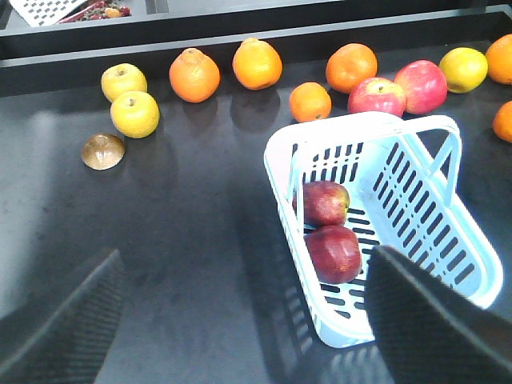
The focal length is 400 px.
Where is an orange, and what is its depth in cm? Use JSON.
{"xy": [353, 63], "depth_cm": 71.9}
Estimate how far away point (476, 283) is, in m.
0.406
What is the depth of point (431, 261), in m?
0.490
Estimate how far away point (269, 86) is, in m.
0.775
